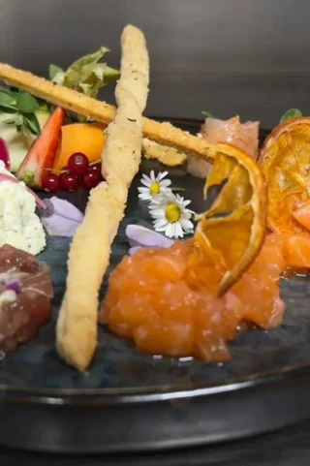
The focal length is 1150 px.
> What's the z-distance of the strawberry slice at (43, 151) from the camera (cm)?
56.7 centimeters
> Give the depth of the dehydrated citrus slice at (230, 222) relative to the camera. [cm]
43.5 centimeters
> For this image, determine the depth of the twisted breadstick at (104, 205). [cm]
48.7 centimeters
